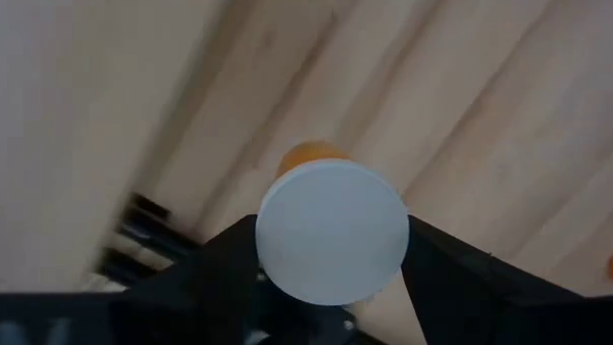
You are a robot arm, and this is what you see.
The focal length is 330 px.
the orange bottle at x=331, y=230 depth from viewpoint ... 96 millimeters.
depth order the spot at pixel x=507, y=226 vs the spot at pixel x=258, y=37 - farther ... The spot at pixel x=507, y=226.
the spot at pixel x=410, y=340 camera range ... 373 millimeters.
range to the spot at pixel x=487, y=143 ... 309 millimeters.
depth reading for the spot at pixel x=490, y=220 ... 331 millimeters.
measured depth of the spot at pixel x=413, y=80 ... 294 millimeters.
